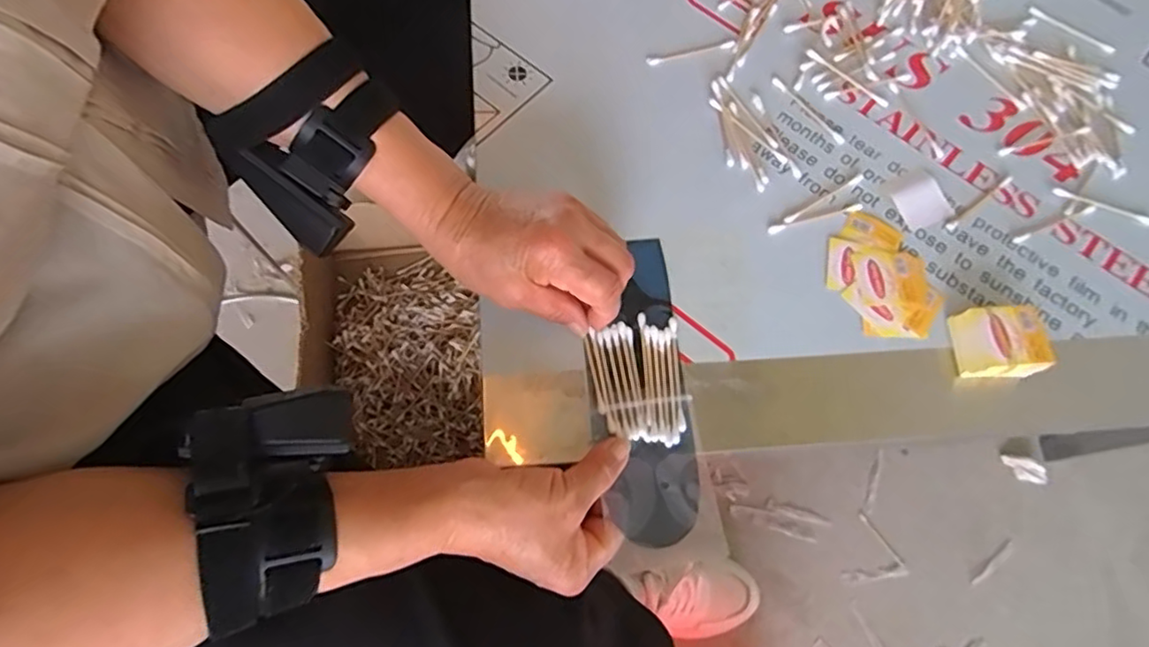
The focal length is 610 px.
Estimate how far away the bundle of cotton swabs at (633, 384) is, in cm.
38.2
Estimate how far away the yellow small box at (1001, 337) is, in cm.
39.3
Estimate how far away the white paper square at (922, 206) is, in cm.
44.2
